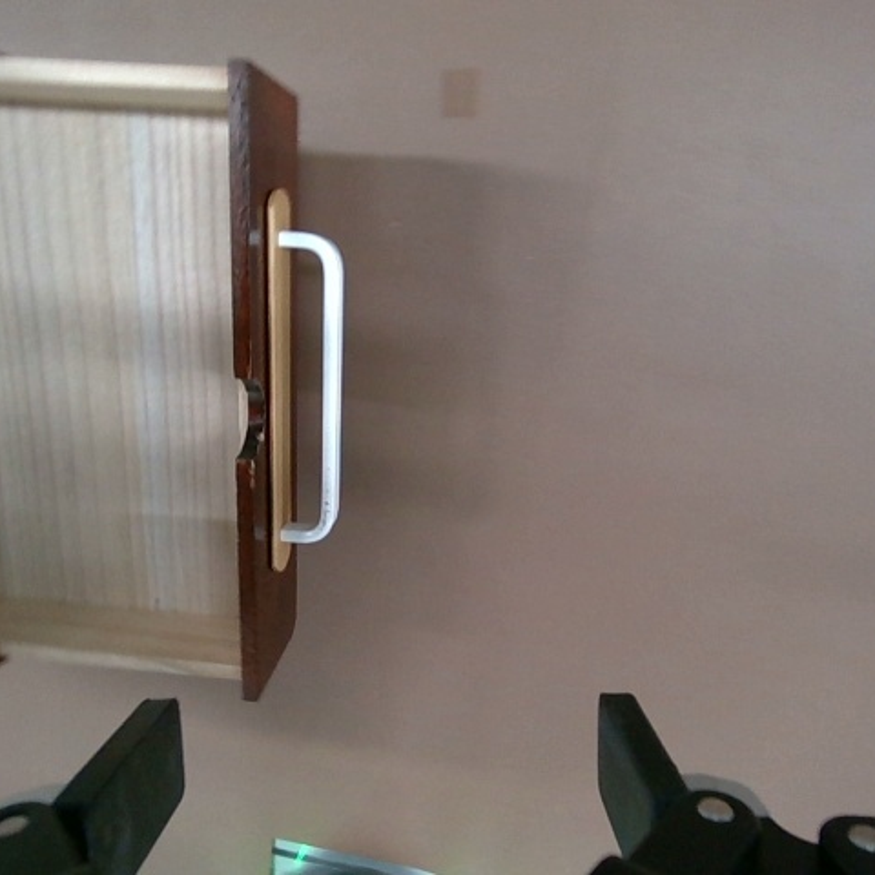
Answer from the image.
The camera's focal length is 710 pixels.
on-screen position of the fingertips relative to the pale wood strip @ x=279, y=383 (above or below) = below
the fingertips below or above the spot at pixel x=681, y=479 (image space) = below
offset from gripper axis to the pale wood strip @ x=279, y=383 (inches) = 3.0 left, then 1.9 up
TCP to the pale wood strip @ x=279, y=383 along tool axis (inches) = 9.8
